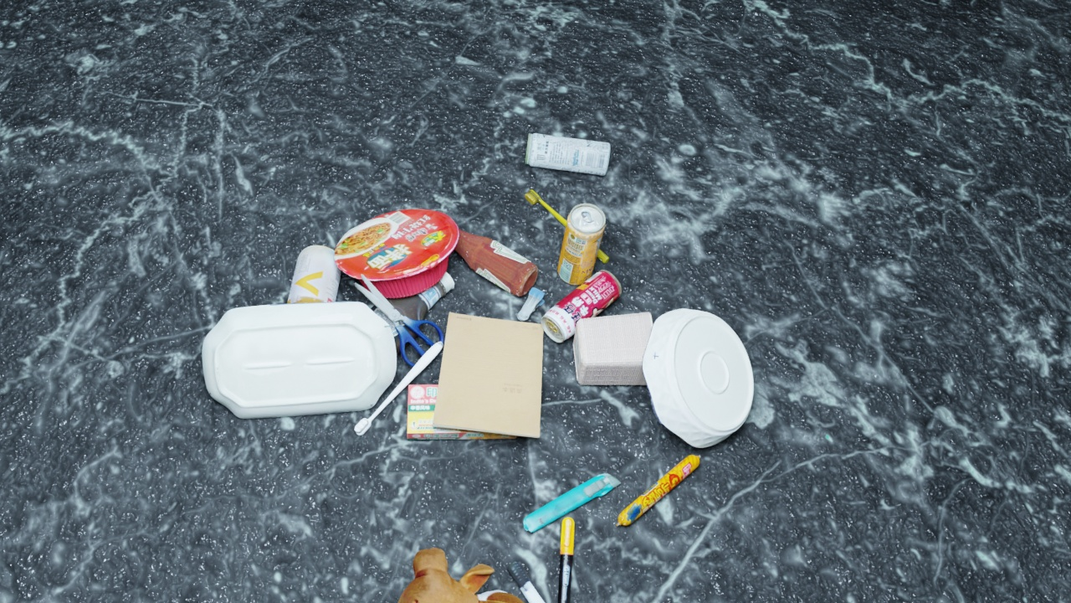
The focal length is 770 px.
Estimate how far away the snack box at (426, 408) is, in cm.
110.4
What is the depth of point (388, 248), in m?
1.150
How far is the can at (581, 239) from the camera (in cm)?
120.2
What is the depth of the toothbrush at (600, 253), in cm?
130.2
